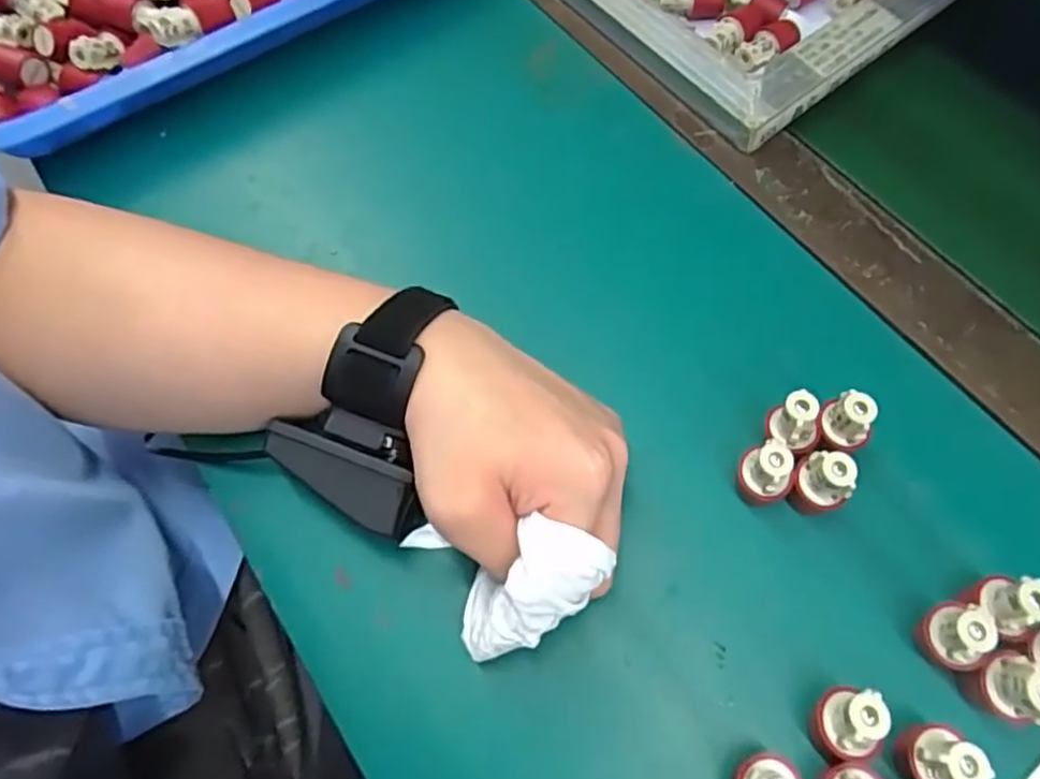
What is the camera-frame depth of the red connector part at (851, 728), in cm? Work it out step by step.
Opposite edges: (810, 724), (892, 724)
Real size across the view ≈ 3.0 cm
Size in the image = 892 - 810 = 82 px
Focal length ≈ 710 px
Distance from the camera = focal length · real size / size in the image = 710 · 3.0 / 82 = 26.0 cm
